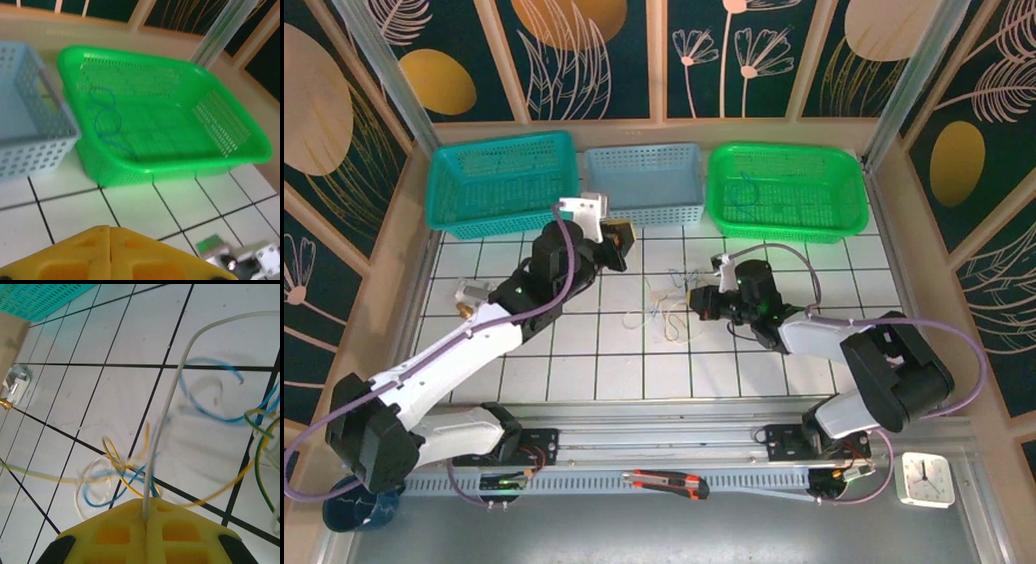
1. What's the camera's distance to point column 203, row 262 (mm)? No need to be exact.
74 mm.
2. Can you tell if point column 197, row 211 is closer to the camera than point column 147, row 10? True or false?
True.
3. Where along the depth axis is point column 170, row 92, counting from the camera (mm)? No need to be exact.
710 mm.
